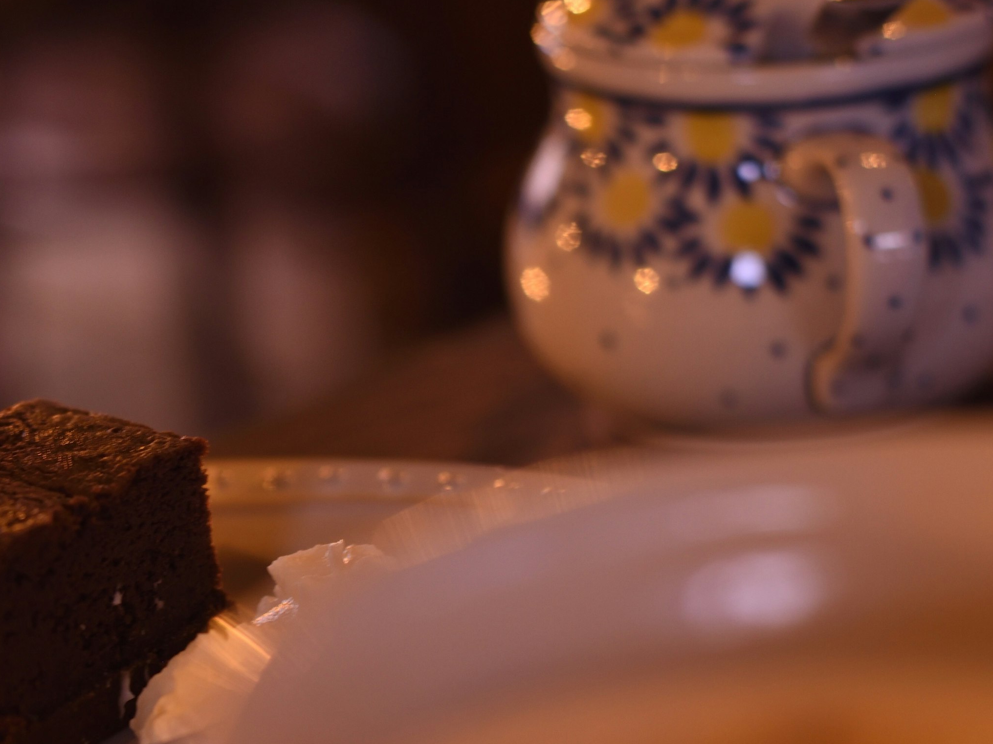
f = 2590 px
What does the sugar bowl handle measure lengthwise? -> 0.046m
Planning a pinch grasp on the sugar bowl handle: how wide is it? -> 0.014m
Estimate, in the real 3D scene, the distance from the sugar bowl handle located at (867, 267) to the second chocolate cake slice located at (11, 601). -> 0.159m
